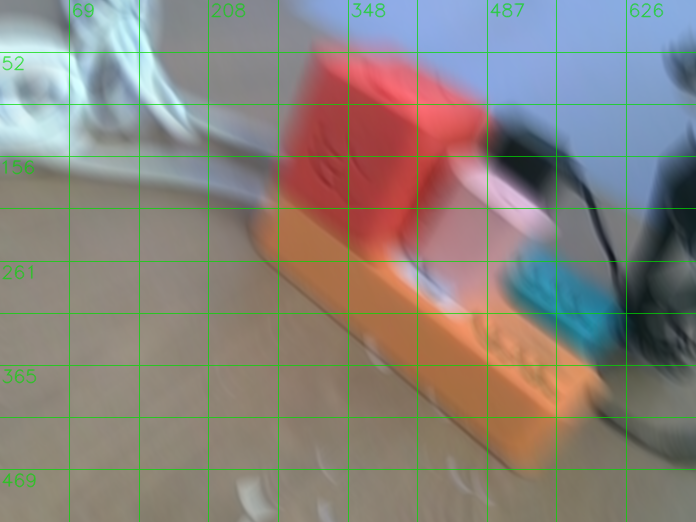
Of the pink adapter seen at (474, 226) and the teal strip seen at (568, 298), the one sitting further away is the teal strip.
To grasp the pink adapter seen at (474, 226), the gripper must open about 4.2 cm.
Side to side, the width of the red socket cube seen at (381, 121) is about 6.6 cm.
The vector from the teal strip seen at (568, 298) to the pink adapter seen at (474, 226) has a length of 8.0 cm.
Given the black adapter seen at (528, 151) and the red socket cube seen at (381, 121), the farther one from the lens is the black adapter.
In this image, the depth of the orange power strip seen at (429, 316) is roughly 30.7 cm.
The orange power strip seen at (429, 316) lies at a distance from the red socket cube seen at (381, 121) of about 7.7 cm.
